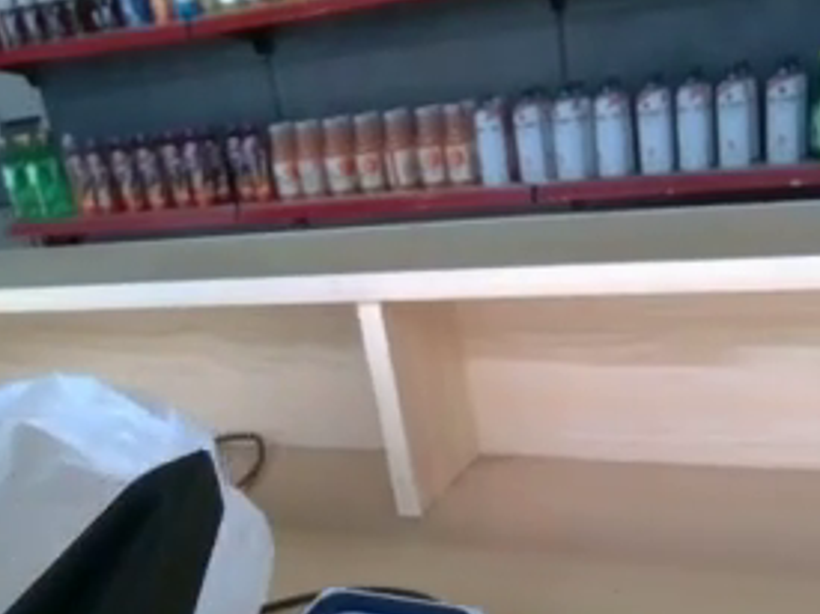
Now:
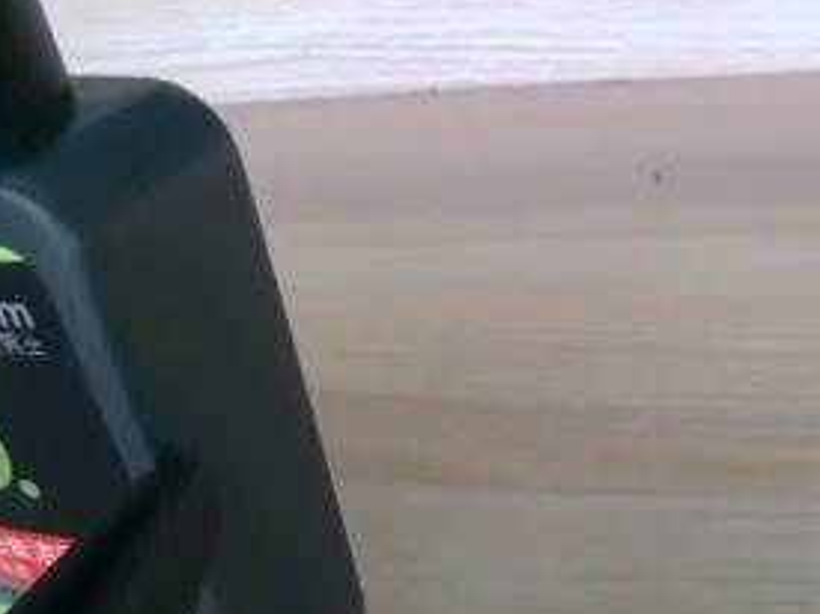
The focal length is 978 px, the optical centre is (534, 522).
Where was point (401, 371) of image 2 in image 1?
out of view
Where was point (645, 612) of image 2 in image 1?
out of view
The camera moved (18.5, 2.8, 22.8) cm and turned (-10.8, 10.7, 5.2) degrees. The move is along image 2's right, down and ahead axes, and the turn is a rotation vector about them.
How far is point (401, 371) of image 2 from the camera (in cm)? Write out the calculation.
In image 1: out of view, so can't triangulate
Depth by eye ≈ 26.5 cm
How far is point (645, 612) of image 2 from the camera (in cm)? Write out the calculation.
In image 1: out of view, so can't triangulate
Depth by eye ≈ 18.7 cm
